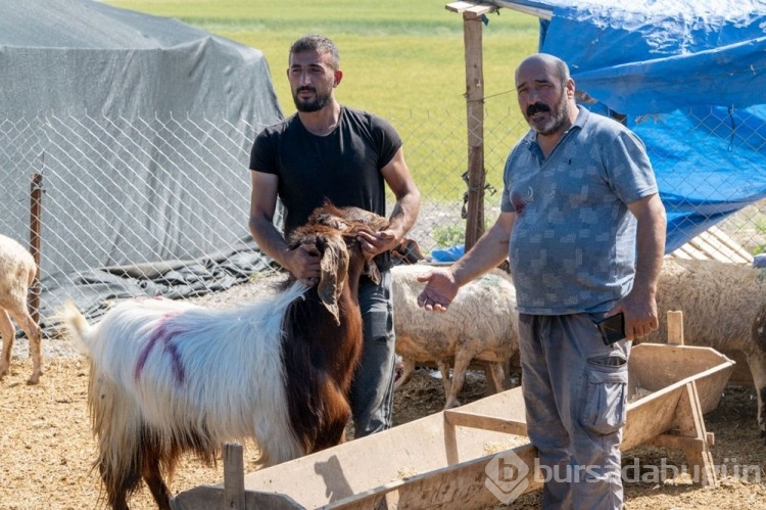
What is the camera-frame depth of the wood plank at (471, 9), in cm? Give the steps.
Opposite edges: (445, 4), (494, 12)
Real span parallel to the image plane ≈ 35.8 cm
Span in pixels = √((494 − 445)² + (12 − 4)²) = 50 px
Focal length ≈ 1050 px
Depth = focal length × real span ÷ span in pixels = 1050 × 35.8 ÷ 50 = 751.8 cm
